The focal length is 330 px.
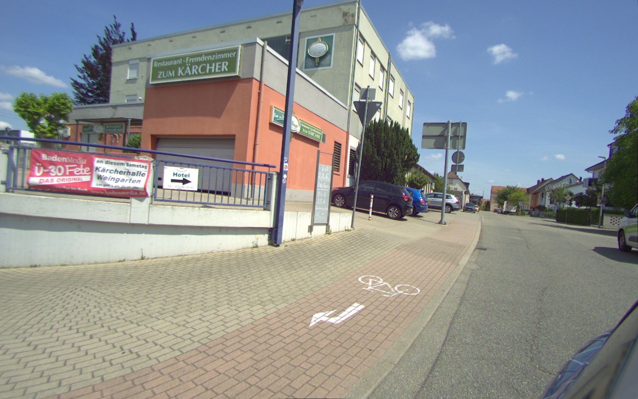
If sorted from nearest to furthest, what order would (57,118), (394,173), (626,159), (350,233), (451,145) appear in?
(350,233) < (451,145) < (394,173) < (626,159) < (57,118)

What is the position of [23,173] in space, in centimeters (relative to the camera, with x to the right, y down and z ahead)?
(-516, -39, 586)

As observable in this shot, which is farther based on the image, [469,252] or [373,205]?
[373,205]

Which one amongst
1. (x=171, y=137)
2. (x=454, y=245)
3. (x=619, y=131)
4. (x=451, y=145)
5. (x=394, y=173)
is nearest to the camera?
(x=454, y=245)

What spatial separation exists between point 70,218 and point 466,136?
15317mm

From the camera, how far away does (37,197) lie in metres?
5.71

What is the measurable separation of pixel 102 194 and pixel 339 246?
15.4 ft

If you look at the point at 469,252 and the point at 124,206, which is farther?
the point at 469,252

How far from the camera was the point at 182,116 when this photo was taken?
12598 millimetres

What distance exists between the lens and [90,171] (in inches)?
230

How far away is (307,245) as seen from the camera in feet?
23.5

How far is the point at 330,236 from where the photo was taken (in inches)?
318

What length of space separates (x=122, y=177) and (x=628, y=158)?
26.2 metres

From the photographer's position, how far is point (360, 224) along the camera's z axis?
34.0 feet

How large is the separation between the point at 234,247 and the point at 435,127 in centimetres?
1278

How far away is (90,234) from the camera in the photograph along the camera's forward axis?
5873 mm

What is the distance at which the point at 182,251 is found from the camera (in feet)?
20.6

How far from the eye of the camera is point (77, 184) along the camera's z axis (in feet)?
19.0

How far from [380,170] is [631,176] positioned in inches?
606

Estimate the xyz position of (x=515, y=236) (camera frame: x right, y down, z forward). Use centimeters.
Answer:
(780, 152, 1280)

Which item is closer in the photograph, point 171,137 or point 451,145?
point 171,137

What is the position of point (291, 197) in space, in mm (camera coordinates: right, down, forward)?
(-953, 79, 13789)

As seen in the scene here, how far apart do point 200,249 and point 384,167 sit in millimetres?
14666
